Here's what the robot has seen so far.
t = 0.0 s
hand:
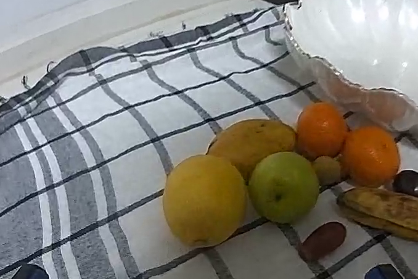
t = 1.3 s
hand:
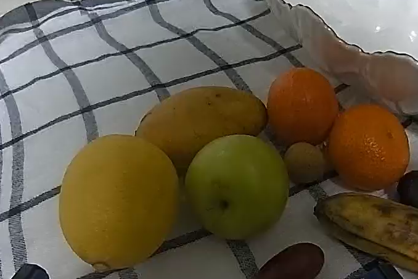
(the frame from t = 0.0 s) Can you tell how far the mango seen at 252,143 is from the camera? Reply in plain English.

278 mm from the camera.

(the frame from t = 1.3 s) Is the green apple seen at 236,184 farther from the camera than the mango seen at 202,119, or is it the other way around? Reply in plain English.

The mango.

